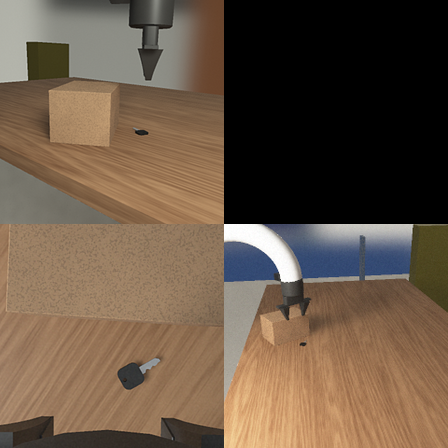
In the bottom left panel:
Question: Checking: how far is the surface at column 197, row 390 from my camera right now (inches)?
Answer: Roughly 9.7 inches.

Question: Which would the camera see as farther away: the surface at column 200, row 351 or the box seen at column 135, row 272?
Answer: It would be the surface at column 200, row 351.

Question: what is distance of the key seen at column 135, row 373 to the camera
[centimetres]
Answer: Close to 23.9 centimetres.

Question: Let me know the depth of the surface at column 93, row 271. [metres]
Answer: Around 0.144 metres.

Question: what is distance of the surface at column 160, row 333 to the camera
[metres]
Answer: I'd estimate 0.241 metres.

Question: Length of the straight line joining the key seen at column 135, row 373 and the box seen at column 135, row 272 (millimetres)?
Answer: About 120 millimetres apart.

